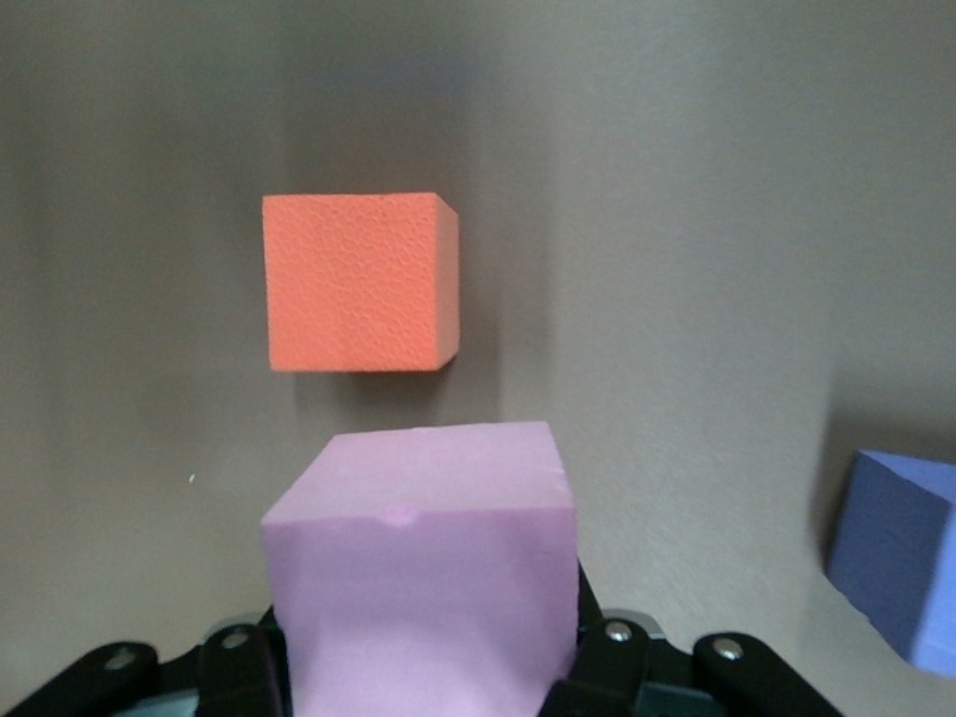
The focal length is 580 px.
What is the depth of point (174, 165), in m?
0.256
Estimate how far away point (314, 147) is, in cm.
24.9
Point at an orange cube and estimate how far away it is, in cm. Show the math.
Position in the image: (360, 265)
Opposite edges: (360, 197), (362, 371)
Size in the image = √((362 - 360)² + (371 - 197)²) = 174 px
Physical size ≈ 5.8 cm
Distance from the camera = focal length × physical size / size in the image = 580 × 5.8 / 174 = 19.3 cm
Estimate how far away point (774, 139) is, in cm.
23.2
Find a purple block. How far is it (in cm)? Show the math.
Position in the image: (894, 545)
Opposite edges: (891, 454), (891, 644)
Size in the image = 644 - 454 = 190 px
Physical size ≈ 7.1 cm
Distance from the camera = focal length × physical size / size in the image = 580 × 7.1 / 190 = 21.7 cm
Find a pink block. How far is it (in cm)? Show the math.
Position in the image: (423, 544)
Opposite edges: (269, 577), (575, 568)
Size in the image = √((575 - 269)² + (577 - 568)²) = 306 px
Physical size ≈ 5.7 cm
Distance from the camera = focal length × physical size / size in the image = 580 × 5.7 / 306 = 10.8 cm
